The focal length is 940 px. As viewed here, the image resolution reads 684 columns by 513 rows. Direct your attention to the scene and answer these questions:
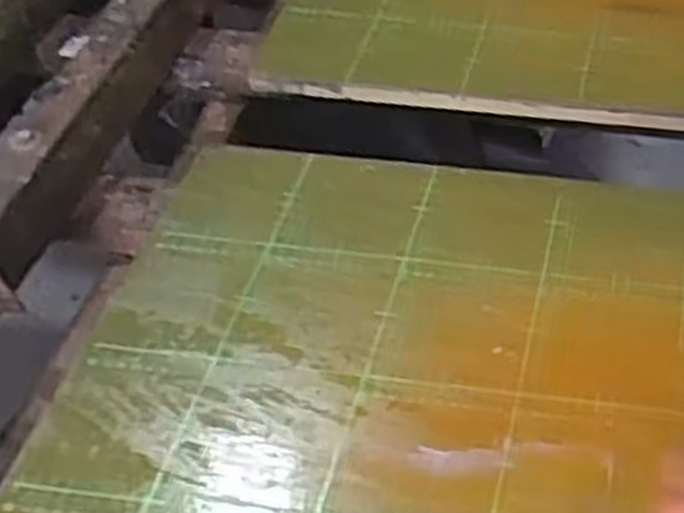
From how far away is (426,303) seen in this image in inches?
25.96

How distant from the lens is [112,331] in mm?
692

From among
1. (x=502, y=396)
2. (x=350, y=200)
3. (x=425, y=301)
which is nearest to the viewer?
(x=502, y=396)

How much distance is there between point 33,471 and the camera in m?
0.633

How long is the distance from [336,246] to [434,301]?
91 mm

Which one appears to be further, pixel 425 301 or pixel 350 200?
pixel 350 200

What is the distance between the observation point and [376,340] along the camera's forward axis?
0.649 m

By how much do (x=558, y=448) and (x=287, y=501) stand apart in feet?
0.534

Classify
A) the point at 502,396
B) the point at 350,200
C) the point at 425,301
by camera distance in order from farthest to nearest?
the point at 350,200 → the point at 425,301 → the point at 502,396

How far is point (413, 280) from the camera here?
0.674 metres

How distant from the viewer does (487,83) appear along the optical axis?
79.1 centimetres

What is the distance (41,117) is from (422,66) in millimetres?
291

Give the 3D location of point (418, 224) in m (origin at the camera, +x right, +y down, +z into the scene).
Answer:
(0.060, -0.024, 0.702)

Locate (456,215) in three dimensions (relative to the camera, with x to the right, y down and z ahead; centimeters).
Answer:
(8.8, -3.1, 70.3)

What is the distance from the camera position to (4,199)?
0.739m

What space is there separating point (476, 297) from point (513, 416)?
9.8 centimetres

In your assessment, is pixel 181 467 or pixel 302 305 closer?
pixel 181 467

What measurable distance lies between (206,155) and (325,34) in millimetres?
165

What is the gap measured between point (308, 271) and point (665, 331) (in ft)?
0.841

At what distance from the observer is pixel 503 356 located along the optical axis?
2.030 feet

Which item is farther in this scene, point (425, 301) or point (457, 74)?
point (457, 74)

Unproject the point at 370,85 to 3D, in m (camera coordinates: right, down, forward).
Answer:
(0.029, -0.147, 0.823)

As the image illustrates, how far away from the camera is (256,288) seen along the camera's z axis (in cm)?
69.3
